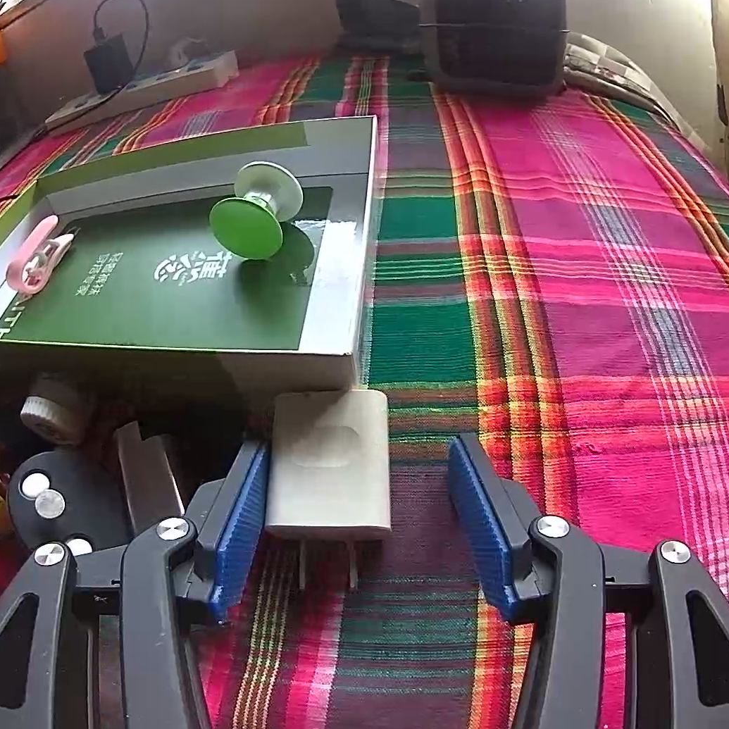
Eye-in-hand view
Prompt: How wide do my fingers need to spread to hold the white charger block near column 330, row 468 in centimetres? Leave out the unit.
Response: 3.1

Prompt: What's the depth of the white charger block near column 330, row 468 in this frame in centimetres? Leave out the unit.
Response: 10.7

